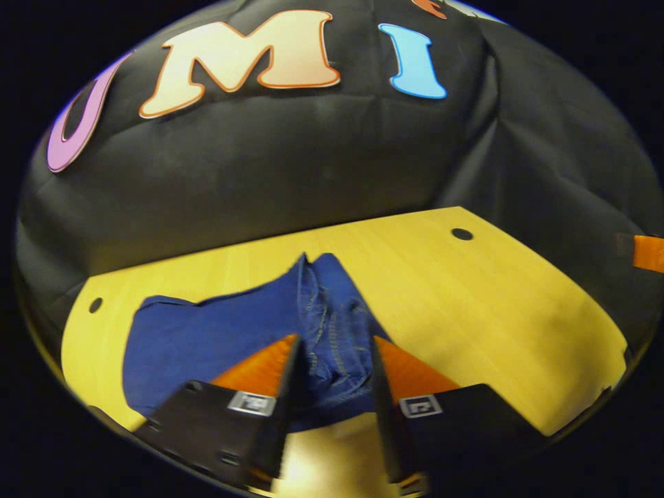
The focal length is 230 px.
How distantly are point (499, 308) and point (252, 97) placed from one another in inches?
20.70

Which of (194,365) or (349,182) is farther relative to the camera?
(349,182)

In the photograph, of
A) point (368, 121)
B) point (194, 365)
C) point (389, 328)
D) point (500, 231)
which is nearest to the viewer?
point (194, 365)

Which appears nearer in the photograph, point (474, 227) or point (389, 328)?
point (389, 328)

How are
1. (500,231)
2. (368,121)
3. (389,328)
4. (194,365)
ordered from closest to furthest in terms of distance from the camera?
(194,365), (389,328), (368,121), (500,231)

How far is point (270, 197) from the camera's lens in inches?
14.93

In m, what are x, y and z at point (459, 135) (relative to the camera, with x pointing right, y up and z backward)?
(0.278, 0.289, -0.368)

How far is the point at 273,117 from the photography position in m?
0.288

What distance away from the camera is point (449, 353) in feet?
0.671

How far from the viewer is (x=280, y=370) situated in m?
0.094

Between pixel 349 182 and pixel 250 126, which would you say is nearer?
pixel 250 126

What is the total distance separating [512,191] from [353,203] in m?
0.396

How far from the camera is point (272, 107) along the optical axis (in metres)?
0.275

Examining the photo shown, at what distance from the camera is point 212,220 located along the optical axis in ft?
1.222

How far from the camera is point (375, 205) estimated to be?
18.11 inches

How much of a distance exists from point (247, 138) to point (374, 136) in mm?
223

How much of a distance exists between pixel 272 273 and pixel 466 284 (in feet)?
1.034

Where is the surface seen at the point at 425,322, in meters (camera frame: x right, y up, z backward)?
(0.118, -0.106, -0.250)

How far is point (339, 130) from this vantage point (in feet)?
1.089

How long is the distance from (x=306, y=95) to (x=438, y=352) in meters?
0.455

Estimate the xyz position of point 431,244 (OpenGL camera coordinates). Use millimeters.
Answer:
(192, 11, -397)

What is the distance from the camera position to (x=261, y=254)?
1.308 feet
